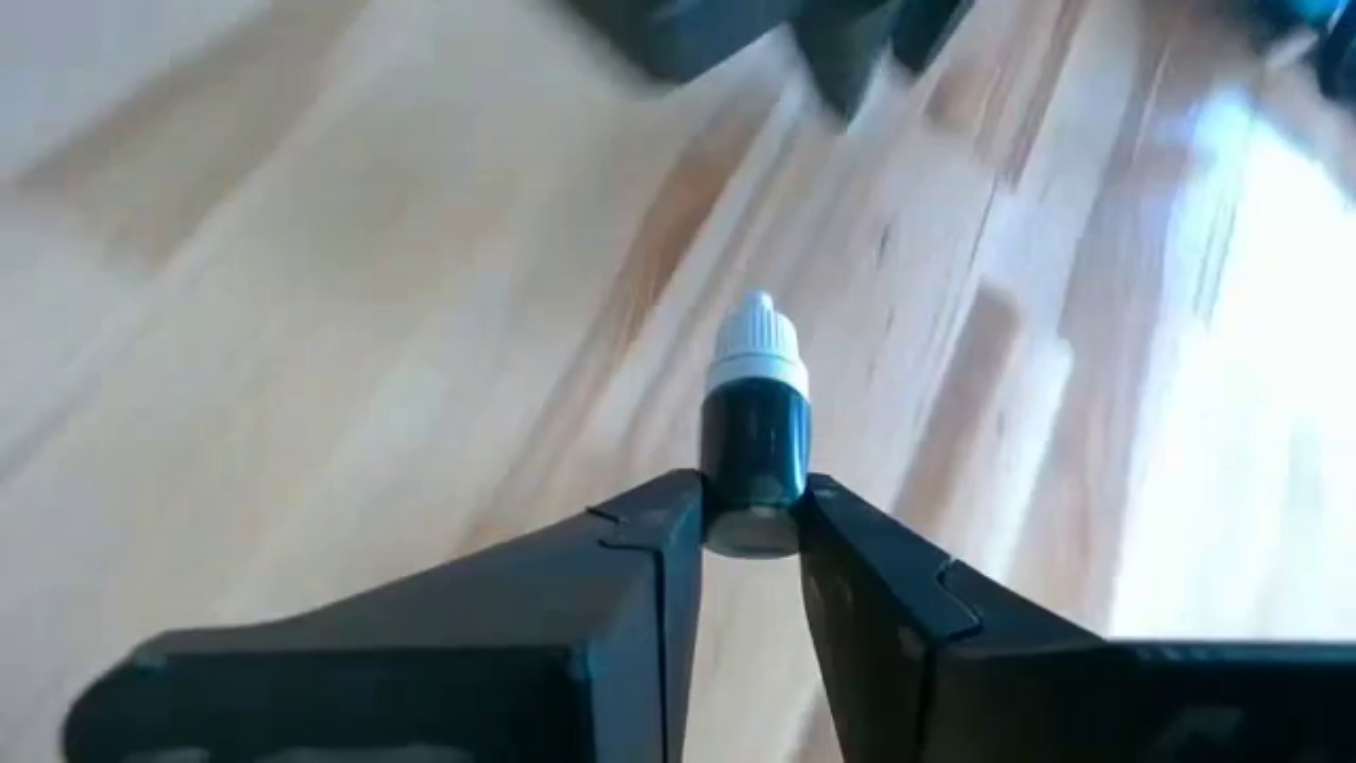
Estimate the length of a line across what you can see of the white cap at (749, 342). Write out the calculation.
True span ≈ 1.3 cm
Edges: (716, 341), (797, 345)
Span in pixels = √((797 − 716)² + (345 − 341)²) = 81 px
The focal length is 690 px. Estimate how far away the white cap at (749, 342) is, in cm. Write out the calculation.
Depth = focal length × true span ÷ span in pixels = 690 × 1.3 ÷ 81 = 11.1 cm
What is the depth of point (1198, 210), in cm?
27.2
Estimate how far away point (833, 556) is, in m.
0.083
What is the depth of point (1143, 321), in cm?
24.7
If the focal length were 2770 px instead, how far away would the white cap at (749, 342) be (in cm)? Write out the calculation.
Depth = focal length × true span ÷ span in pixels = 2770 × 1.3 ÷ 81 = 44.5 cm
